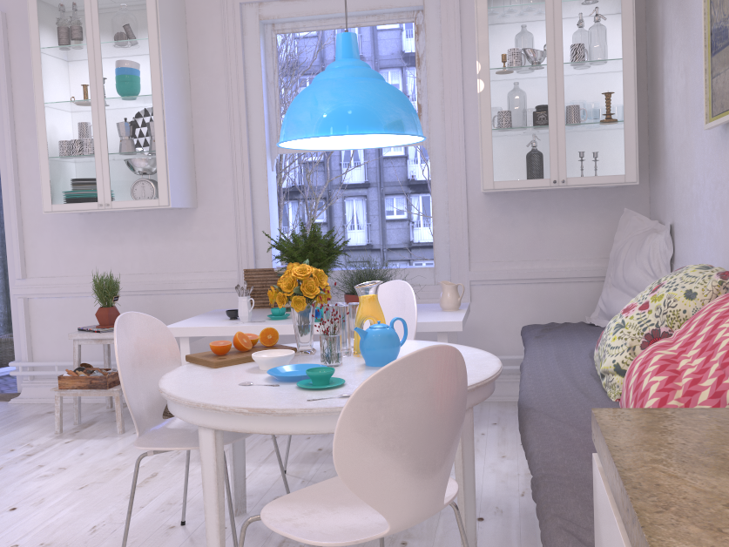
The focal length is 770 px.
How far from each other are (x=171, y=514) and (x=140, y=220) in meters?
2.42

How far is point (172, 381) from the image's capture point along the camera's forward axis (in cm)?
249

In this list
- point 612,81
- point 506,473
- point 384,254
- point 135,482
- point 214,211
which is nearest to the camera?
point 135,482

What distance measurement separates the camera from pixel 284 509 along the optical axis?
72.5 inches

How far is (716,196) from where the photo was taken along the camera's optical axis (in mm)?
2998

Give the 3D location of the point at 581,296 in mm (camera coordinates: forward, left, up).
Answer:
(4517, -1274, -135)

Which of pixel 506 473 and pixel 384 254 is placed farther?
pixel 384 254

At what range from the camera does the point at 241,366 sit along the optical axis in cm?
270

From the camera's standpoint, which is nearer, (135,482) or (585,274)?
(135,482)

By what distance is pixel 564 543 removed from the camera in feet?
4.89

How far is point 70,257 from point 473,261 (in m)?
2.62

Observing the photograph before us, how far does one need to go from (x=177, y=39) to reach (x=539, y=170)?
2.31 m

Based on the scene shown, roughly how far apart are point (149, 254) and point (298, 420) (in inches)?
126

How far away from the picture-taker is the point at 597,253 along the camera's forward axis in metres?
4.48

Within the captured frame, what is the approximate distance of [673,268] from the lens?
3805 mm

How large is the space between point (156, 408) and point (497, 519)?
1.30m

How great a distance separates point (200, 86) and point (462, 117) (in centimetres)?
164

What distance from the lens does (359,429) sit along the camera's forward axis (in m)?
1.60

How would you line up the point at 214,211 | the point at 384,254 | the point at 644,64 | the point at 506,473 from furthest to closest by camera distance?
the point at 384,254 → the point at 214,211 → the point at 644,64 → the point at 506,473

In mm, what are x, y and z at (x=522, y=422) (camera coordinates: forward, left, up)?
(2399, -491, -465)

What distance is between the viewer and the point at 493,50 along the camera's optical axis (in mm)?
4115

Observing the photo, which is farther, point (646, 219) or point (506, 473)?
point (646, 219)

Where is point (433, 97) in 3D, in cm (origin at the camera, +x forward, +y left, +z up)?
(462, -41, 106)
